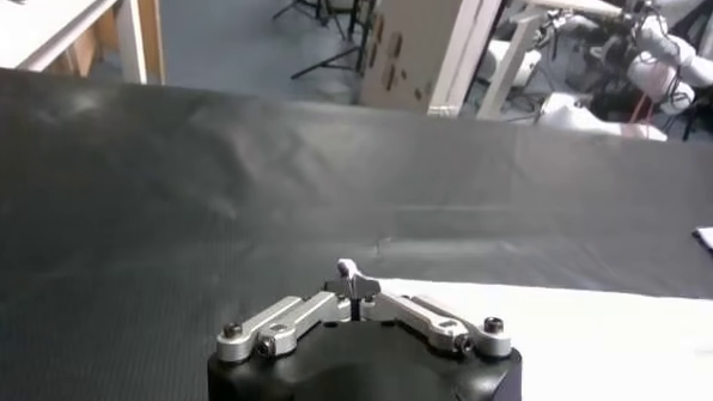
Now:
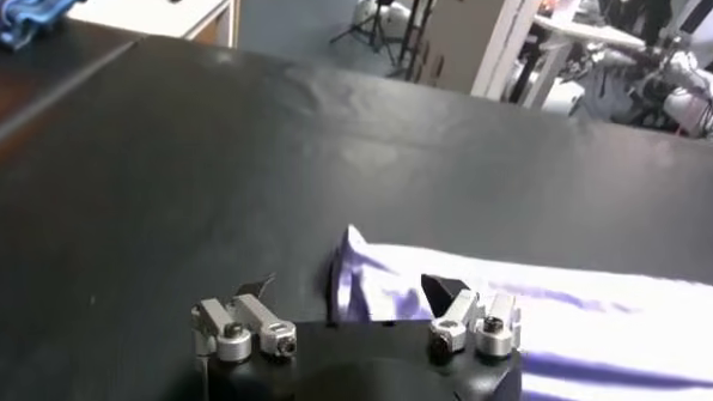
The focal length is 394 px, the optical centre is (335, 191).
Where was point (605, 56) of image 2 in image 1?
[567, 21]
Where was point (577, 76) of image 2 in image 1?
[539, 44]
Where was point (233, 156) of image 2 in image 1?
[67, 370]
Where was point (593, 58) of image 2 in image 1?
[555, 23]
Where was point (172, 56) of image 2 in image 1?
out of view
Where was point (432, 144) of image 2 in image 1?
[438, 236]
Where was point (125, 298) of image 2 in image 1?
out of view
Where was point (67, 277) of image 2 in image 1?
out of view
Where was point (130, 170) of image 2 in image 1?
out of view
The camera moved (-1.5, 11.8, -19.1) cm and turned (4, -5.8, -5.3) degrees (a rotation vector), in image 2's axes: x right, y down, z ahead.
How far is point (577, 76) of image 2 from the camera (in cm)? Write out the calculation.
Same point in image 1: (539, 44)
Lens distortion: small
Corrected for the turn = (539, 44) rotated by (-4, 5.8, 5.3) degrees = (599, 88)
Shift in x = 599 − 577 = 22 px
Pixels from centre = 599 − 335 = 264 px
Depth = (focal length × move right − pixels from centre × move ahead) ÷ shift = (394 × (-1.5) − 264 × (-19.1)) ÷ 22 = (-591 − (-5042.4)) ÷ 22 = 4451.4 ÷ 22 = 202.3 cm
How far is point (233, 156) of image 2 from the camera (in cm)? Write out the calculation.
Same point in image 1: (67, 370)
Lens distortion: small
Corrected for the turn = (67, 370) rotated by (-4, 5.8, 5.3) degrees = (99, 368)
Shift in y = 368 − 156 = 212 px
Pixels from centre = 368 − 191 = 177 px
Depth = (focal length × move down − pixels from centre × move ahead) ÷ shift = (394 × 11.8 − 177 × (-19.1)) ÷ 212 = (4649.2 − (-3380.7)) ÷ 212 = 8029.9 ÷ 212 = 37.9 cm
